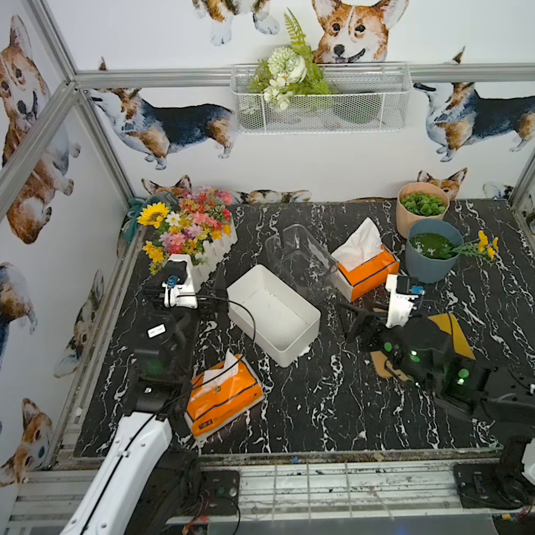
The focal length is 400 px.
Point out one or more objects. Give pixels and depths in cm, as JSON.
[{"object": "peach succulent pot", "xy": [415, 202], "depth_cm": 106.8}, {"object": "yellow artificial flower sprig", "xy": [485, 247], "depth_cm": 93.4}, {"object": "blue-grey flower pot", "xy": [433, 247], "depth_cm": 103.7}]
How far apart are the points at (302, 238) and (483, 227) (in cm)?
54.5
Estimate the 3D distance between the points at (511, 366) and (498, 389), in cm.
39.8
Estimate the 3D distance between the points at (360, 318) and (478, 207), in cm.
74.8
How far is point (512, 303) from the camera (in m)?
1.02
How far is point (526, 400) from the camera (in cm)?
53.3
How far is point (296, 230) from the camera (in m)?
1.04
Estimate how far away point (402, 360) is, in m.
0.65
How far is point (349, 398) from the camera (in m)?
0.87
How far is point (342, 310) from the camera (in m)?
0.73
